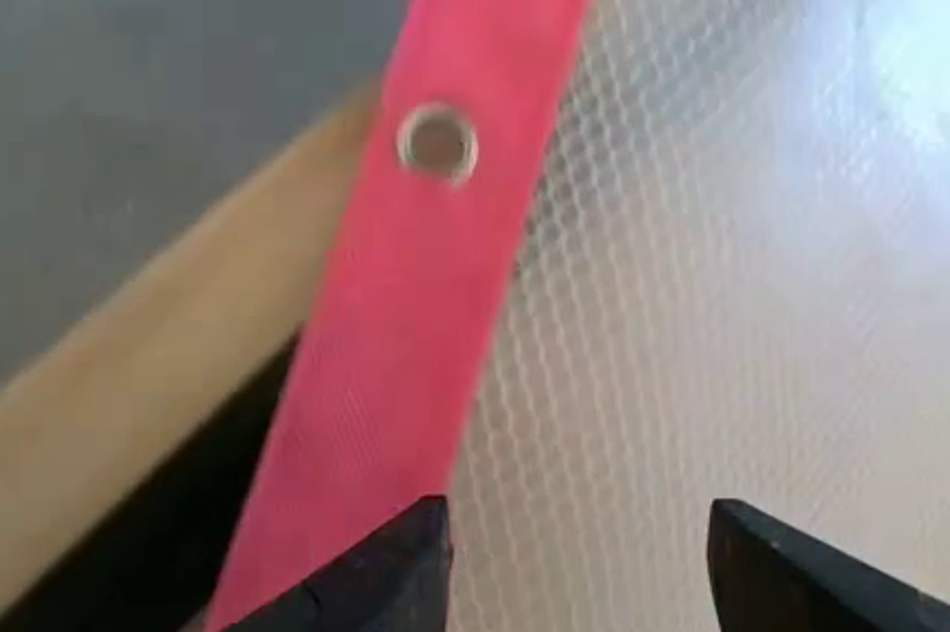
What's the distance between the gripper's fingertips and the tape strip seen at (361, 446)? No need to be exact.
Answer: 3 cm
